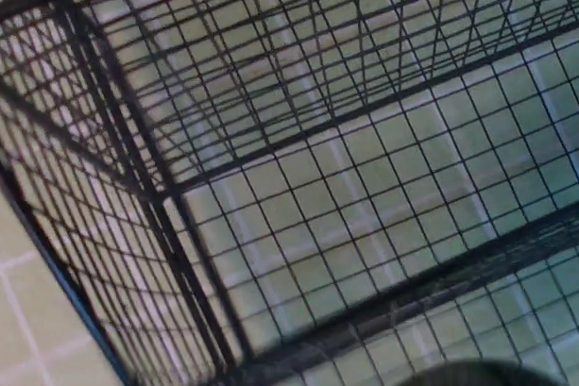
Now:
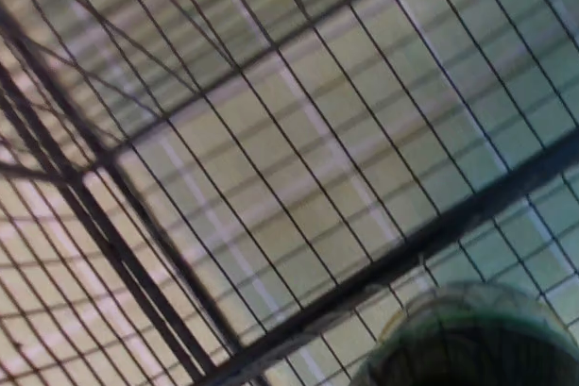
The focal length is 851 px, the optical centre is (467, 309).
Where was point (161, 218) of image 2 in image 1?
[212, 245]
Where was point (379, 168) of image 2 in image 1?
[399, 230]
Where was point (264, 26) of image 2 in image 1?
[329, 105]
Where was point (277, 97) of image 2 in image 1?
[330, 162]
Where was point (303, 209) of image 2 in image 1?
[332, 252]
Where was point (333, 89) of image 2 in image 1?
[375, 163]
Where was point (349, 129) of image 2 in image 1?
[381, 196]
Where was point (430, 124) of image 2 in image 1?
[447, 202]
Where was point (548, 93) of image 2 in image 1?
[543, 194]
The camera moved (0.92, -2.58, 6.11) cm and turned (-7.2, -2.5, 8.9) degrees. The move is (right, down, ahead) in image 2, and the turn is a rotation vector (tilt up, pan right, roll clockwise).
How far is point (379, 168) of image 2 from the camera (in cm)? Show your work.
Match in image 1: (399, 230)
Lens distortion: small
Corrected for the turn = (399, 230) rotated by (7.2, 2.5, -8.9) degrees = (415, 130)
Parallax in y = 130 - 168 = -38 px
Pixels from centre = 130 - 309 = -179 px
Depth = (focal length * move down - pixels from centre * move ahead) / parallax = (851 * (-2.58) - (-179) * 6.11) / (-38) = (-2195.58 - (-1093.69)) / (-38) = -1101.89 / (-38) = 29.0 cm
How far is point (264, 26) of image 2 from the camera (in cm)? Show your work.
Match in image 1: (329, 105)
Lens distortion: small
Corrected for the turn = (329, 105) rotated by (7.2, 2.5, -8.9) degrees = (323, 12)
Parallax in x = 323 - 264 = 59 px
Pixels from centre = 323 - 467 = -144 px
Depth = (focal length * move right - pixels from centre * move ahead) / parallax = (851 * 0.92 - (-144) * 6.11) / 59 = (782.92 - (-879.84)) / 59 = 1662.76 / 59 = 28.2 cm
